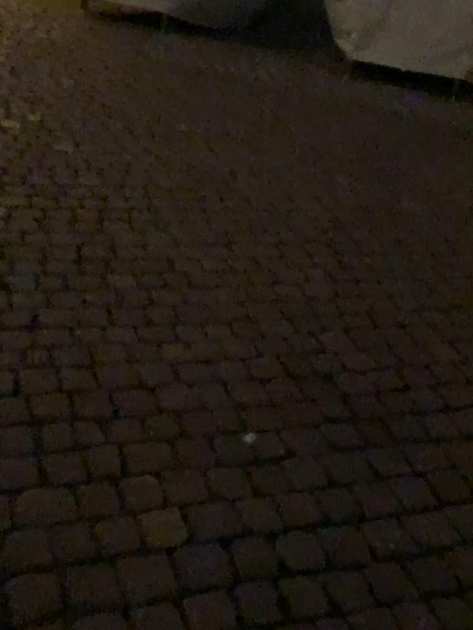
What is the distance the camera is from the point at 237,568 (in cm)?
171

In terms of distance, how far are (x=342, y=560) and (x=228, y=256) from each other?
1.44 metres

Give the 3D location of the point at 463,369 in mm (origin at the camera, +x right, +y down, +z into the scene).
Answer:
(686, 164, 2531)

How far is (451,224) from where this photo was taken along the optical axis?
3632mm

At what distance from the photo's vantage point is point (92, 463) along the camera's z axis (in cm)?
193

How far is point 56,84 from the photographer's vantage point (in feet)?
14.6

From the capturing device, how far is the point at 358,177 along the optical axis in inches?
159

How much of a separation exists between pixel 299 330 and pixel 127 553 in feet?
3.49

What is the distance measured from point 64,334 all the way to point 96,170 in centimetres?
135

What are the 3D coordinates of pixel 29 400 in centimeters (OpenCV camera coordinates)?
(-51, 21, 210)

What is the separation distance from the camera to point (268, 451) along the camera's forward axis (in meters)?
2.07

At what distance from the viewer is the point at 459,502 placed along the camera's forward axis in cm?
199

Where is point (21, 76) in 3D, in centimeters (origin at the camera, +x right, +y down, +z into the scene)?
(-115, -127, 444)

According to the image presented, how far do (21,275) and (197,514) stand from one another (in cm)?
114

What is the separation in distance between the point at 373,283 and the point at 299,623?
155 centimetres

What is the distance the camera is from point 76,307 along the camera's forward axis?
2520mm

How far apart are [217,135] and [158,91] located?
2.08 ft

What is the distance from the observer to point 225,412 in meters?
2.17
